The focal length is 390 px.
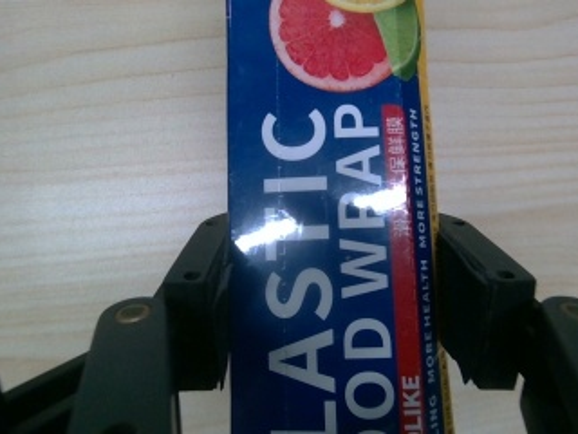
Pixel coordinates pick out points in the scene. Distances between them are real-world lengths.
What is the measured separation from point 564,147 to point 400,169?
127mm

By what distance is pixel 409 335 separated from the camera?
0.238 ft

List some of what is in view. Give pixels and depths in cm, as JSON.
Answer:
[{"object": "long plastic food wrap box", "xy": [331, 225], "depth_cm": 7.5}]

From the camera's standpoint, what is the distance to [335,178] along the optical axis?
7.6 centimetres

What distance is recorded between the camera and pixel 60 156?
0.141 metres

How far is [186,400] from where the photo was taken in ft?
0.452

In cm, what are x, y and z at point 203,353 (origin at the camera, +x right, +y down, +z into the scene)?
(-1.5, 2.4, 7.0)

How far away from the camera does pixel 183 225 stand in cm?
14.4

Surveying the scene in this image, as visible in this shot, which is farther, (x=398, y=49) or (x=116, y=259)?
(x=116, y=259)

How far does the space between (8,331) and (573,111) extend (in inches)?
9.19

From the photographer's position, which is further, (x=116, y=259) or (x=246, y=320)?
(x=116, y=259)

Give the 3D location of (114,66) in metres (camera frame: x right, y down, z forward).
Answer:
(-0.065, -0.056, 0.146)

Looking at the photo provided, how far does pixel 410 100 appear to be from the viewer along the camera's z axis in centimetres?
7.8

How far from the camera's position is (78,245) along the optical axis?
0.459 feet

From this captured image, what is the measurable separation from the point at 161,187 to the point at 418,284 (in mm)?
103

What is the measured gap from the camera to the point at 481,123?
0.516 ft

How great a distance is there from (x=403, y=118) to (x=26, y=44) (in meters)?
0.142

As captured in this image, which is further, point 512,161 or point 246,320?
point 512,161
